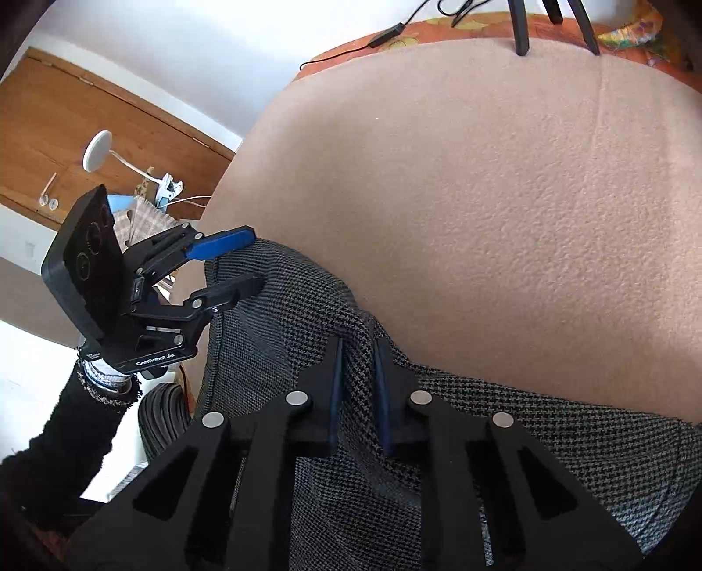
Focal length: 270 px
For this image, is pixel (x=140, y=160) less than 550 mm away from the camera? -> No
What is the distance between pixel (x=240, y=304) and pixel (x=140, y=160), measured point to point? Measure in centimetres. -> 142.2
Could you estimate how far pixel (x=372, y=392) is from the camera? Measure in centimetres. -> 10.1
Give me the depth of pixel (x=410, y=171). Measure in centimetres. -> 16.7
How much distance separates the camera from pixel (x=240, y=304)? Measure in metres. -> 0.192
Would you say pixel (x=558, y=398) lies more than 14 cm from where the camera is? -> No
